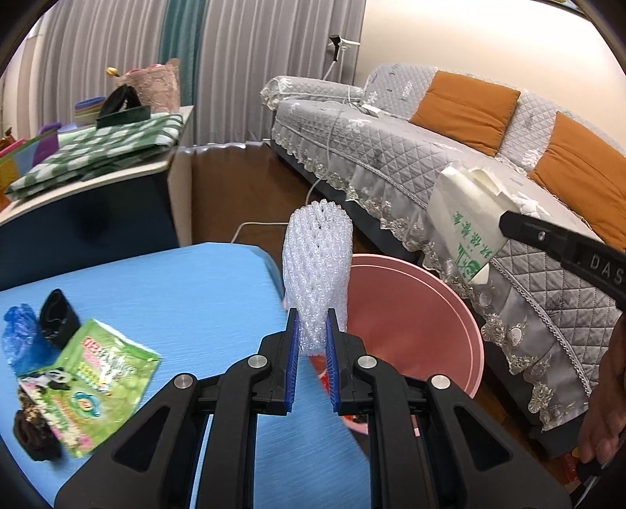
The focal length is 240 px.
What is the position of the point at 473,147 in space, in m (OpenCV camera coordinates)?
(0.671, -0.454, 0.774)

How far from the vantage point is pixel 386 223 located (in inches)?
25.46

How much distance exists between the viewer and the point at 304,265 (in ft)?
0.406

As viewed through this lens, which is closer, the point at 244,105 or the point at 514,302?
the point at 514,302

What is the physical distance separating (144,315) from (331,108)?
3.573ft

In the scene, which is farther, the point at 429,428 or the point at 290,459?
the point at 290,459

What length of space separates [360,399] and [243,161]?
1.634m

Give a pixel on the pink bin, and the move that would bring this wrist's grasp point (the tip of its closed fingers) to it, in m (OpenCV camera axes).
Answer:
(470, 325), offset (0.204, 0.056, 0.125)

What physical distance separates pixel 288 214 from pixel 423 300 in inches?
27.79

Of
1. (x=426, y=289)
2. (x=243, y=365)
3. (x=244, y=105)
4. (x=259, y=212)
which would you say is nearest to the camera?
(x=243, y=365)

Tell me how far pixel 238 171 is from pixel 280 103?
1.624 feet

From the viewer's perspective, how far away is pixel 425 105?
939 mm

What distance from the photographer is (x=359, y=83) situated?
5.730 ft

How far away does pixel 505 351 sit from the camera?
13.78 inches

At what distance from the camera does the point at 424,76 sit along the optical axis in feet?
3.376

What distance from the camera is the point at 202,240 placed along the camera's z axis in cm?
74.6

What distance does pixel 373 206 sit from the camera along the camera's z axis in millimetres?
694

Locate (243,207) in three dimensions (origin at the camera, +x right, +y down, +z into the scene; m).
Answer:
(-0.289, -0.196, 0.950)
